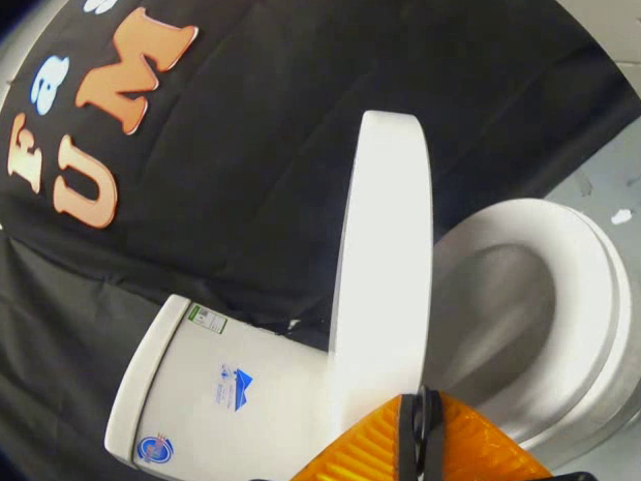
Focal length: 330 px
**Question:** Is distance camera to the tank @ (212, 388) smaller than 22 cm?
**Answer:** no

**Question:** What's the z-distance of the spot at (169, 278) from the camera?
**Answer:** 134.3 cm

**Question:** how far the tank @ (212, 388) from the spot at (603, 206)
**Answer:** 124.3 cm

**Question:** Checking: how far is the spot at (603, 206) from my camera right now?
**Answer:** 81.0 cm

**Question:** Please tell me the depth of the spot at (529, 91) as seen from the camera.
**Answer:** 84.6 cm

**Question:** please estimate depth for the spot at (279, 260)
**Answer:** 128.1 cm

